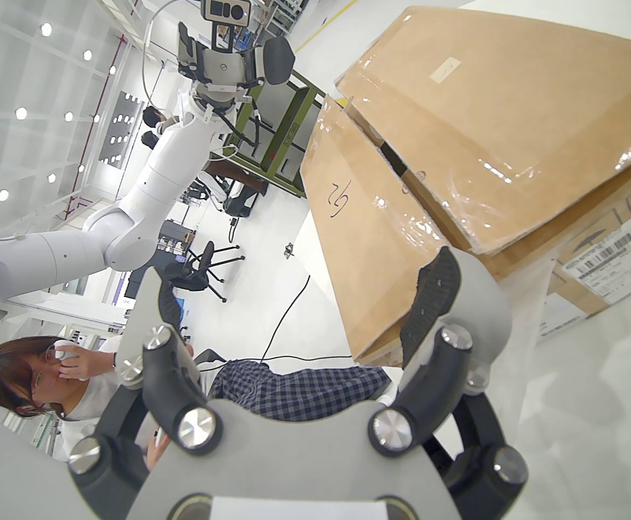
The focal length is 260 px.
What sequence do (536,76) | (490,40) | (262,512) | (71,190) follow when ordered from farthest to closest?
(71,190)
(490,40)
(536,76)
(262,512)

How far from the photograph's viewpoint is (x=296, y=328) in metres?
1.743

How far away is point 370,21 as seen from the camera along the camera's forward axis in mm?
2135

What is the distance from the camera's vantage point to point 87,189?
193.86 inches

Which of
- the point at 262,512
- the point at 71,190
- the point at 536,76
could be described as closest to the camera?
the point at 262,512

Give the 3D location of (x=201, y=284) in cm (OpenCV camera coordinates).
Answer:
(-137.2, 29.5, 304.5)

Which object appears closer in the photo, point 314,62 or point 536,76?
point 536,76

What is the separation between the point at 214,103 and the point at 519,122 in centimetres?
39.4

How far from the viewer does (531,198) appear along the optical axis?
0.120 metres

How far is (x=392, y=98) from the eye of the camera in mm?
228

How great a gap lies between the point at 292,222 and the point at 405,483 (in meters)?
2.289

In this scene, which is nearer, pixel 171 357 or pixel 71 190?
pixel 171 357

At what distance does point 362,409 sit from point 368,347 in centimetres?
12.5

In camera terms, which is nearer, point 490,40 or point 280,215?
point 490,40

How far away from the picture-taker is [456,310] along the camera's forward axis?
79mm

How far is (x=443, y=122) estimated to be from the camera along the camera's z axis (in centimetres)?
17.6

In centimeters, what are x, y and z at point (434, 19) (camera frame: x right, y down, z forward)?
(11.0, -22.3, 22.2)

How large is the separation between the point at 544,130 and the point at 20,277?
0.603 m

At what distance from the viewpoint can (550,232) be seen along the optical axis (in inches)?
4.84

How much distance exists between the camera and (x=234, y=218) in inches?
142.11

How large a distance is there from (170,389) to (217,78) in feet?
1.292

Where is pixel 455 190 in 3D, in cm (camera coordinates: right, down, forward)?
(8.2, -4.1, 15.3)

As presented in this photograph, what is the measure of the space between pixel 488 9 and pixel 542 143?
1.509 feet
